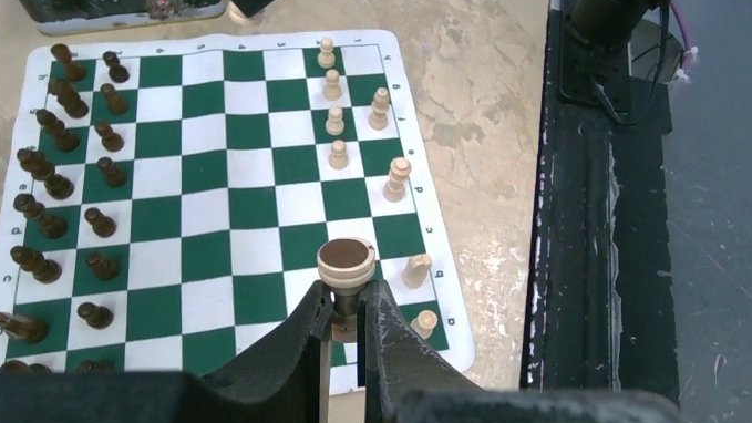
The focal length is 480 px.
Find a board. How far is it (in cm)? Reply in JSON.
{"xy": [230, 204], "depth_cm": 37.4}
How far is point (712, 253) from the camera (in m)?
0.396
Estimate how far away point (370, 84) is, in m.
0.444
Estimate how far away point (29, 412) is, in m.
0.032
